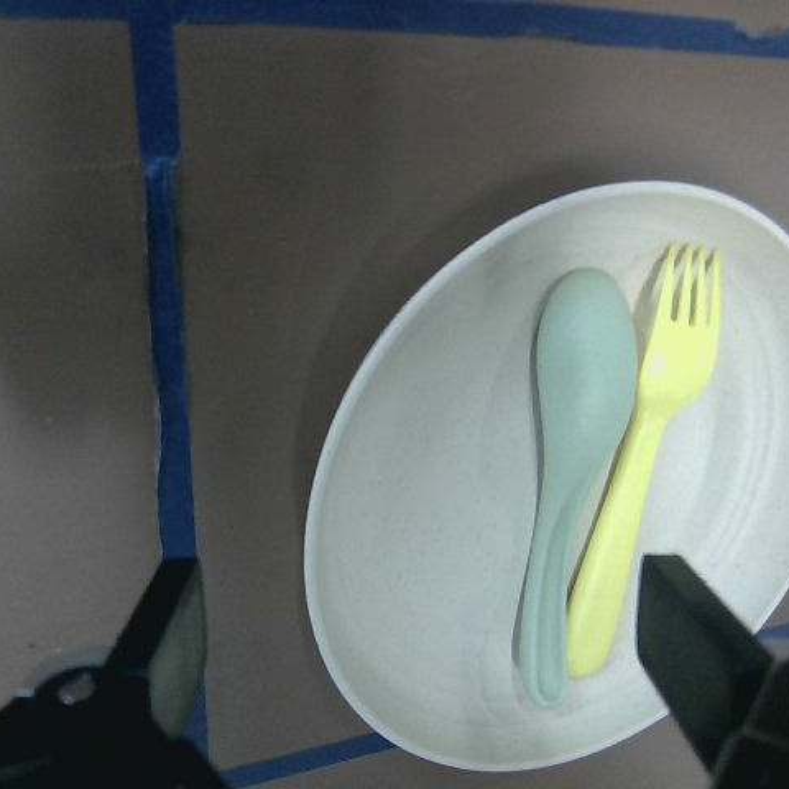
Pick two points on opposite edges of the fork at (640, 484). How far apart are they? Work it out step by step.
Actual size ≈ 15.8 cm
Edges: (588, 675), (706, 251)
Apparent size = √((706 - 588)² + (675 - 251)²) = 440 px
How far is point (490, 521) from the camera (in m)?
0.269
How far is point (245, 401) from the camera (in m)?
0.221
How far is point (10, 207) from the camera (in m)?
0.185
